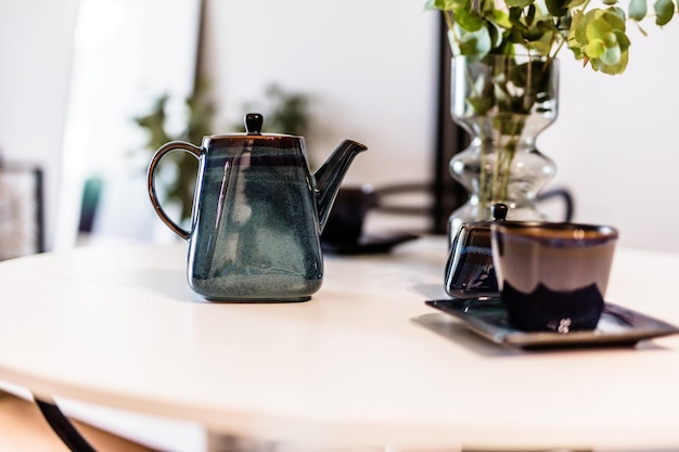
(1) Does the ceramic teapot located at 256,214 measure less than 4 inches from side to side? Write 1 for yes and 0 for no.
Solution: 0
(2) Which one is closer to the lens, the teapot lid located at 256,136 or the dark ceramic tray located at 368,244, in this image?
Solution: teapot lid
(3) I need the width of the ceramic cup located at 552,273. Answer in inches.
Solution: 3.8
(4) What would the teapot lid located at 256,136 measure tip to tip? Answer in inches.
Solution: 3.9
